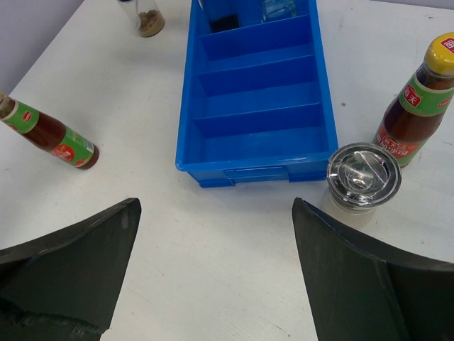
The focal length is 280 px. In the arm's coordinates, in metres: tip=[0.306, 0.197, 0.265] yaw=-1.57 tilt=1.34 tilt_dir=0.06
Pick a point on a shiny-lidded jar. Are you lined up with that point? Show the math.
Shiny-lidded jar: pixel (362, 175)
Where the gripper would land if lowered vertically: (271, 265)
Error right in the picture: about 0.101 m
Error up in the picture: about 0.057 m
Picture right, in the arm's axes = (cos(yaw), sin(yaw)) = (cos(-1.57), sin(-1.57)) = (0.001, -1.000)
Picture up, in the arm's axes = (-sin(yaw), cos(yaw)) = (1.000, 0.001)
Move = error right * picture right + error up * picture up = 0.101 * (0.001, -1.000) + 0.057 * (1.000, 0.001) = (0.057, -0.101) m
New position = tip + move = (0.306, 0.197) + (0.057, -0.101) = (0.363, 0.096) m
Length of the move = sqrt(0.057^2 + (-0.101)^2) = 0.116 m
Lined up (within 0.02 m)? 0.116 >= 0.02, so no
